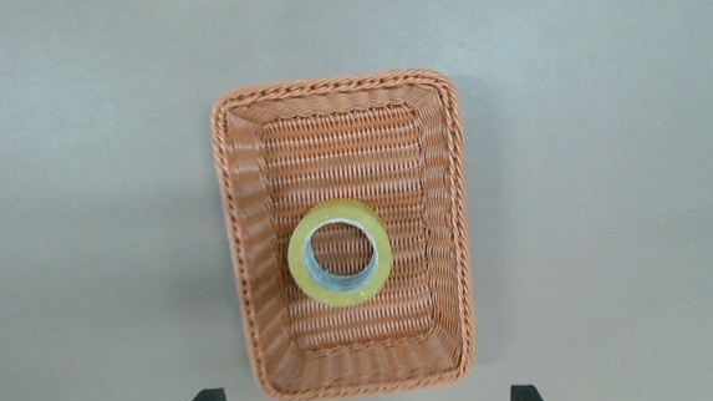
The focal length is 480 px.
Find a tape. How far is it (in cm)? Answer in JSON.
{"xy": [332, 289], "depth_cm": 52.5}
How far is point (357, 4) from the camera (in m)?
0.501
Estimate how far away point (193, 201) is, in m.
0.537
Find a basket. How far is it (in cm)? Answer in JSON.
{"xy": [375, 140], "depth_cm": 52.7}
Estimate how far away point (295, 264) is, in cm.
50.4
